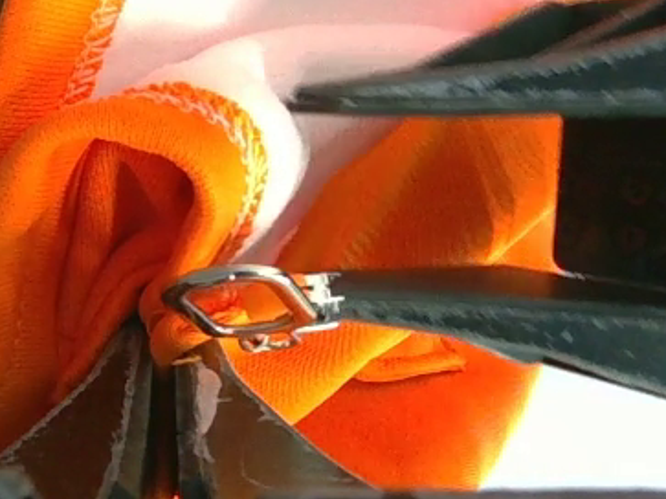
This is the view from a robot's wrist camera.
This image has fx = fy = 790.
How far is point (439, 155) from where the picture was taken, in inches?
Roughly 8.1 in
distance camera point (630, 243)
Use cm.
Roughly 18.3 cm
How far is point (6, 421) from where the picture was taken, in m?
Roughly 0.111 m
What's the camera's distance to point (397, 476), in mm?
Roughly 222 mm
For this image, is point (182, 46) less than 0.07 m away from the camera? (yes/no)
No
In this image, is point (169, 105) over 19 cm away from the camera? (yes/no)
No
